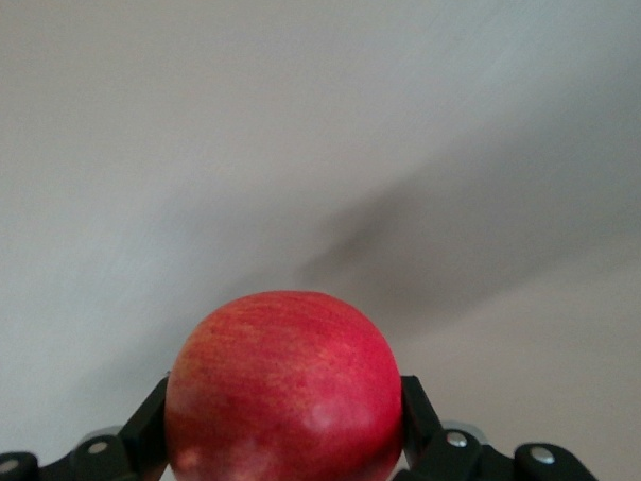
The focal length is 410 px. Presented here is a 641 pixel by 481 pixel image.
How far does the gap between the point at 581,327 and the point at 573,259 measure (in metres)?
0.037

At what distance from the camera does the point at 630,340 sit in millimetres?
209

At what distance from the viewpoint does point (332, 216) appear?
0.215 meters

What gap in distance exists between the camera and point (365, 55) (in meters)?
0.195

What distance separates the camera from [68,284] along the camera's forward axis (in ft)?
0.786

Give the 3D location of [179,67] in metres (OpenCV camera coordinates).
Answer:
(-0.072, -0.088, 0.207)

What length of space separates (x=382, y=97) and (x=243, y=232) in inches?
3.94

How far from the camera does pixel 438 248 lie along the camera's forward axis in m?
0.212

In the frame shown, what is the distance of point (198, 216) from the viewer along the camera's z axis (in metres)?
0.224

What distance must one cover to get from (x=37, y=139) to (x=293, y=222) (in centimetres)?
14.7

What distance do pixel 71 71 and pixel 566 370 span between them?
12.01 inches

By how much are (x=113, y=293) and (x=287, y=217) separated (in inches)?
4.49

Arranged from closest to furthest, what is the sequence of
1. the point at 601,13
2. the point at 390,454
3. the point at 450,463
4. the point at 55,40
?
the point at 450,463
the point at 390,454
the point at 601,13
the point at 55,40

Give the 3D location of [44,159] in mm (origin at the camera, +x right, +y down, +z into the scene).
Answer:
(-153, -45, 223)

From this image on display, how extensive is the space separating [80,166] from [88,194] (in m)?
0.016

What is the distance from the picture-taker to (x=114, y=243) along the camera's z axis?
231 millimetres

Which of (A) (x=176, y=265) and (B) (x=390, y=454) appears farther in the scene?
(A) (x=176, y=265)

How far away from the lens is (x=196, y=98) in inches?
8.26

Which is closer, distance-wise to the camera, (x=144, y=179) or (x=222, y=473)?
(x=222, y=473)

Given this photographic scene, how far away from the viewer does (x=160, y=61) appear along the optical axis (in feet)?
0.681

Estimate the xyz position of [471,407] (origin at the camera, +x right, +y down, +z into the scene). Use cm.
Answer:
(8.5, 9.3, 22.9)

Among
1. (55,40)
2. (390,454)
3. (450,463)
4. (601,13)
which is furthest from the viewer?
(55,40)

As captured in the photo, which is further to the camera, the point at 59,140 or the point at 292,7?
the point at 59,140
